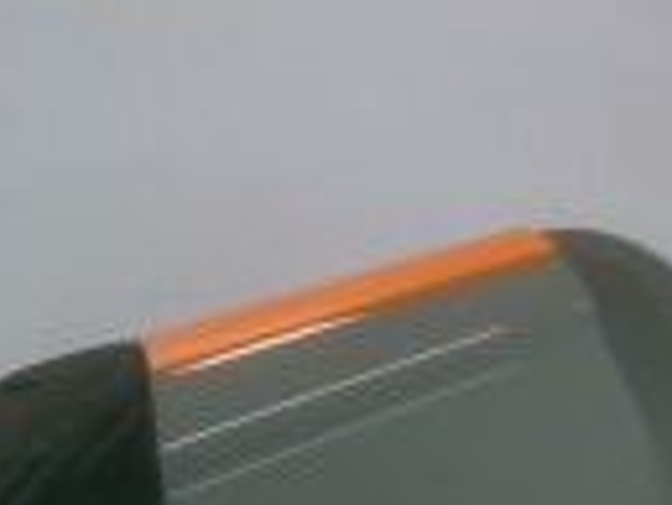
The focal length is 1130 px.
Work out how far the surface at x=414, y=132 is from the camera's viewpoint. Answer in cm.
30.9 centimetres
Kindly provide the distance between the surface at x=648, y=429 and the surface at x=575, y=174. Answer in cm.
9.2 centimetres
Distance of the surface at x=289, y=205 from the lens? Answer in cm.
28.4 centimetres
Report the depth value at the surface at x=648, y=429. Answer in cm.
22.2 centimetres
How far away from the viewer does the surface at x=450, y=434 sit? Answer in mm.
222 millimetres
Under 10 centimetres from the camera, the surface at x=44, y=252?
no
